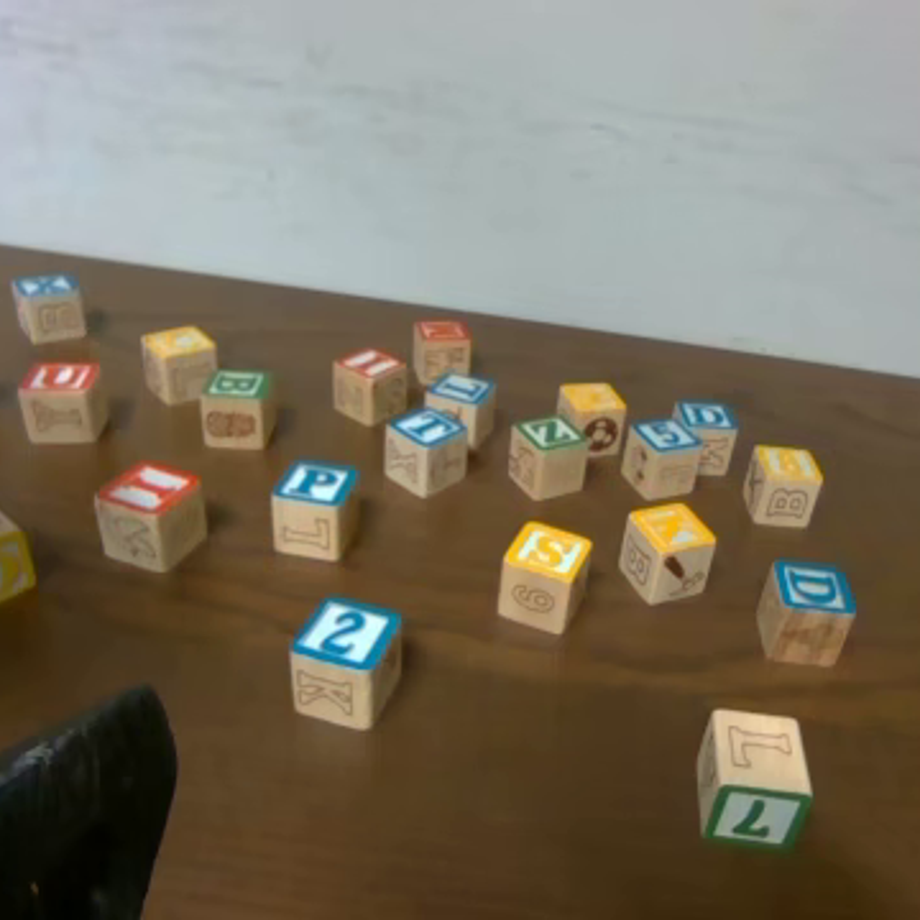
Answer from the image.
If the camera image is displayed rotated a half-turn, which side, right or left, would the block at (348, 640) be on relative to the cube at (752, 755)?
Right.

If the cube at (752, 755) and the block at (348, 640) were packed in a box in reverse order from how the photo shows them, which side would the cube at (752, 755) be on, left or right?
Left.

